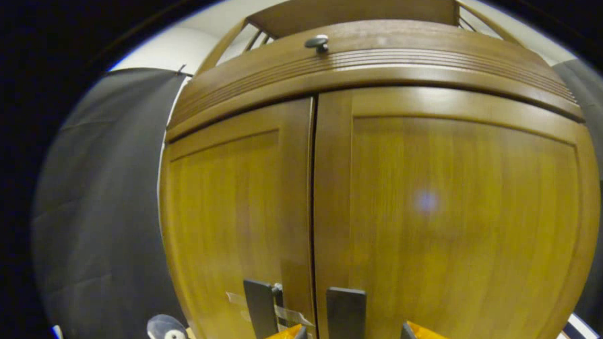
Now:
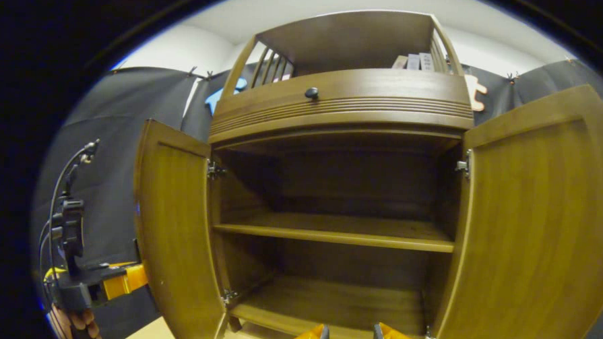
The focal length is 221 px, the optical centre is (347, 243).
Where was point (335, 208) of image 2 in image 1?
hidden
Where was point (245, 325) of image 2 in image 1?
out of view
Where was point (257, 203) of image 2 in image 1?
hidden
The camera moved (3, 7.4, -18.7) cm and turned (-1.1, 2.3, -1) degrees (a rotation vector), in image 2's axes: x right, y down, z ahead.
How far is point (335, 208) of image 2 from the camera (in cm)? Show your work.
Same point in image 1: hidden, so can't triangulate
Depth ≈ 66.5 cm
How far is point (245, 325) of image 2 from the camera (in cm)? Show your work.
Same point in image 1: out of view, so can't triangulate
Depth ≈ 62.6 cm
